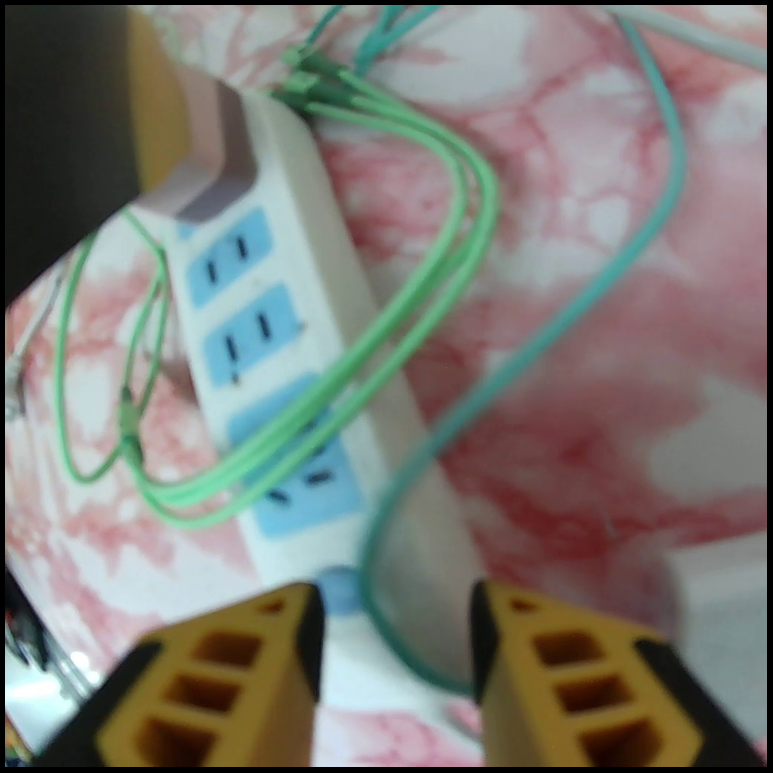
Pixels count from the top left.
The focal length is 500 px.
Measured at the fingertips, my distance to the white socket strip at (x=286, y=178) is 11 cm.
